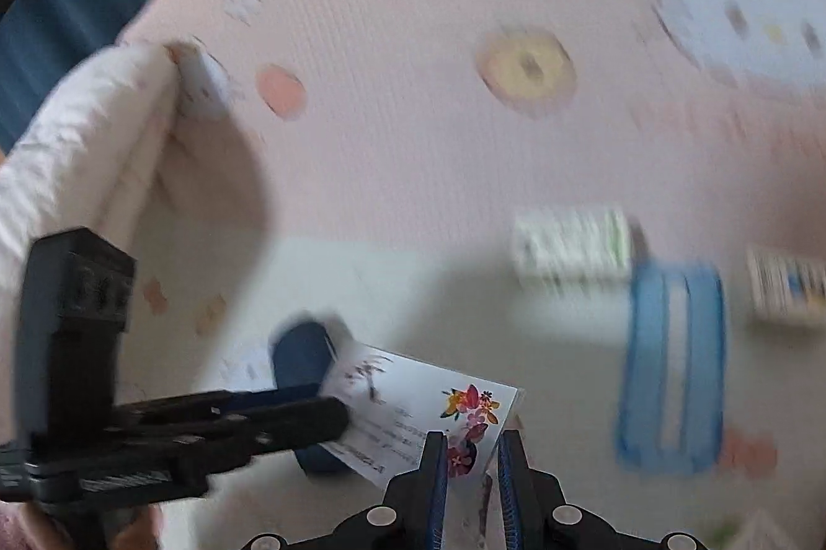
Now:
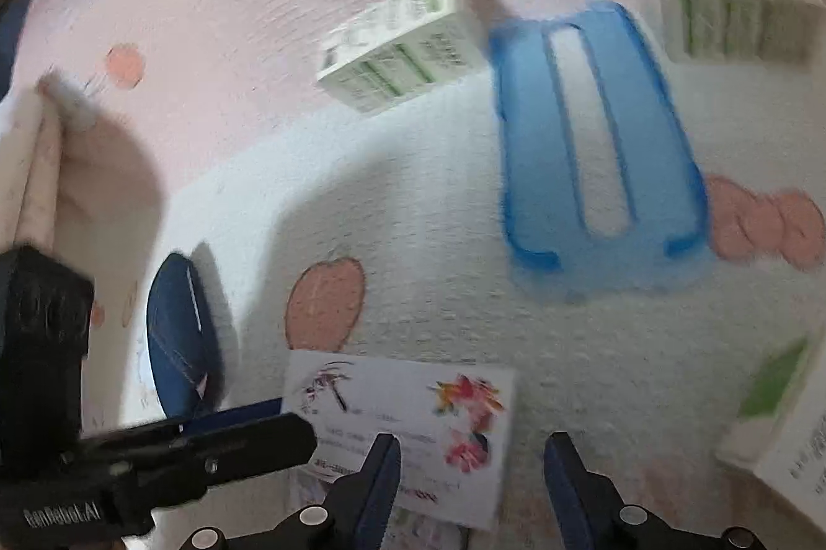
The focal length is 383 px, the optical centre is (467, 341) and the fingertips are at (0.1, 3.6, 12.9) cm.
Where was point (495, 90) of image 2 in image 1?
[628, 319]
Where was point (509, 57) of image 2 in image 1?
[641, 293]
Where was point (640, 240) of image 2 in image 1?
[681, 449]
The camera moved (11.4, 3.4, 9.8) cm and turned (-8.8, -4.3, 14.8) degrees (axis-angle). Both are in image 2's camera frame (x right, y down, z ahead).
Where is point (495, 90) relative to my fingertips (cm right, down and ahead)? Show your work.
Match in image 1: (628, 319)
Lens distortion: too large to triangulate
Depth ≈ 14.4 cm
Right of the camera ≈ 1.3 cm
Down from the camera ≈ -11.2 cm
Offset = (right, down, depth) - fingertips = (1.3, -11.2, 14.4) - (0.1, 3.6, 12.9) = (1.2, -14.8, 1.5) cm
Is that point where the fingertips would close? no
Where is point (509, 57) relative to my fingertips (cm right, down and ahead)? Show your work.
Match in image 1: (641, 293)
Lens distortion: too large to triangulate
Depth ≈ 14.2 cm
Right of the camera ≈ 2.0 cm
Down from the camera ≈ -13.3 cm
Offset = (right, down, depth) - fingertips = (2.0, -13.3, 14.2) - (0.1, 3.6, 12.9) = (1.9, -16.9, 1.3) cm
Is that point where the fingertips would close? no
